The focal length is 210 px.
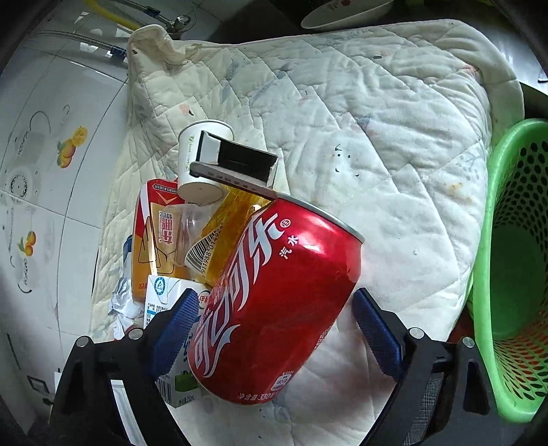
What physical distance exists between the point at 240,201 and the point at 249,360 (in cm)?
10.1

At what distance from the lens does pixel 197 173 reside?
85 mm

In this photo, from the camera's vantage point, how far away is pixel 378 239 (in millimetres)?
113

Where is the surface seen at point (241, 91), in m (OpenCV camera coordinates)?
(-0.051, -0.229, 0.283)

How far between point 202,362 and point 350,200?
0.131m

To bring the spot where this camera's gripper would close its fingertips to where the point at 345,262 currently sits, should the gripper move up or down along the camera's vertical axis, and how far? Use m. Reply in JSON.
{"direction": "up", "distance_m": 0.024}

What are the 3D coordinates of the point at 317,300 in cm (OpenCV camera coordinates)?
(1.8, 2.7, 8.2)

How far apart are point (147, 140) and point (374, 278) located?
430mm

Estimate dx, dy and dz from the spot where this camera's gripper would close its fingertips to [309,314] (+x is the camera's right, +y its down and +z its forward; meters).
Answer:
(0.014, -0.003, -0.046)

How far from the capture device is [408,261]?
98 millimetres

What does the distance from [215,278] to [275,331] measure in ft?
0.234

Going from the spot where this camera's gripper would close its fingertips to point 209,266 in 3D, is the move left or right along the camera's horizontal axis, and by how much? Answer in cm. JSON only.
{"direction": "left", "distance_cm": 4.5}

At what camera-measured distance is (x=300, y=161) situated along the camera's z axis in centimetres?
17.0

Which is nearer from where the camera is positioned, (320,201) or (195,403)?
(320,201)

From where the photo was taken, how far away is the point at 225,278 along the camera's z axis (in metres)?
0.099

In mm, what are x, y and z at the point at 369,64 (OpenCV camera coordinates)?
(96, -169, 143)

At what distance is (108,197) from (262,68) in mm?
409

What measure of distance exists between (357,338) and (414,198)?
0.293 ft

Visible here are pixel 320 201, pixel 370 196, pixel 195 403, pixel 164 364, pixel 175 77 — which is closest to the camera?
pixel 164 364

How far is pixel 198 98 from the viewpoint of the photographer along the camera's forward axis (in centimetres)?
31.9

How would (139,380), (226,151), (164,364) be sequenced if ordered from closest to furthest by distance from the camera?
(139,380)
(164,364)
(226,151)

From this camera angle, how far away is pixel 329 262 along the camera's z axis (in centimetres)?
8.0

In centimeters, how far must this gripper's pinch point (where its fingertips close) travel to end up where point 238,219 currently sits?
5.3

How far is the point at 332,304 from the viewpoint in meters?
0.086

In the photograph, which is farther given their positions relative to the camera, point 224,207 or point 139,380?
point 224,207

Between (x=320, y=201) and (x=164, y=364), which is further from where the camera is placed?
(x=320, y=201)

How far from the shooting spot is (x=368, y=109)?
135 mm
